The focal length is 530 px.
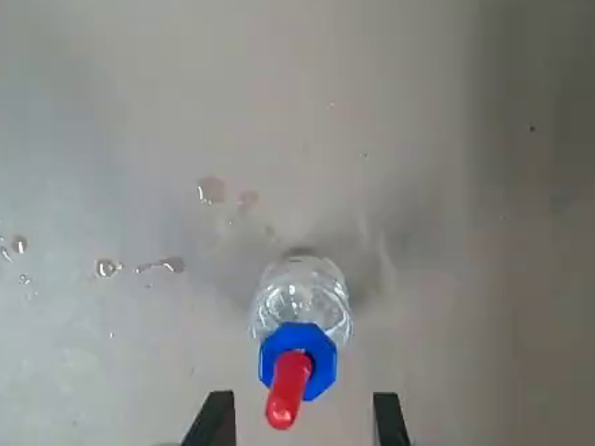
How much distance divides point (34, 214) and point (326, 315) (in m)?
0.199

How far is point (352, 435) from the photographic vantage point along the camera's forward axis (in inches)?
13.78

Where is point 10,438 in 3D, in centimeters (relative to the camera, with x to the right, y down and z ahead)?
(-19.3, 14.5, 36.2)

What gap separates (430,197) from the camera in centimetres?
32.1

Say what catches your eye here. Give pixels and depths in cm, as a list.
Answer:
- dropper bottle (303, 311): 25.4 cm

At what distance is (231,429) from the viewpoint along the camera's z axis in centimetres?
14.8

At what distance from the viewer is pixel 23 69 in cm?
32.1

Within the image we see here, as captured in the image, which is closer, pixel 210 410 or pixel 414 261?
pixel 210 410

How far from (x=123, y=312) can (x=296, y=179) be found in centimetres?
14.1

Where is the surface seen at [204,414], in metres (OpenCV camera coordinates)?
(-0.024, 0.049, 0.135)

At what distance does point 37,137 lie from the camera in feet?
1.073

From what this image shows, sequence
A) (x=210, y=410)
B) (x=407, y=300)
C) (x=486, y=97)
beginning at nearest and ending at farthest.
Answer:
(x=210, y=410), (x=486, y=97), (x=407, y=300)

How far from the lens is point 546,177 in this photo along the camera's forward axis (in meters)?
0.315

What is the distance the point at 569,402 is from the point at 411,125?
21.6 cm

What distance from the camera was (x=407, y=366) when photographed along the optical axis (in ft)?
1.115

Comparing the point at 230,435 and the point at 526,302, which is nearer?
the point at 230,435

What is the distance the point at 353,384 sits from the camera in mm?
344

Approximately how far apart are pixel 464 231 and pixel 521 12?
0.440ft
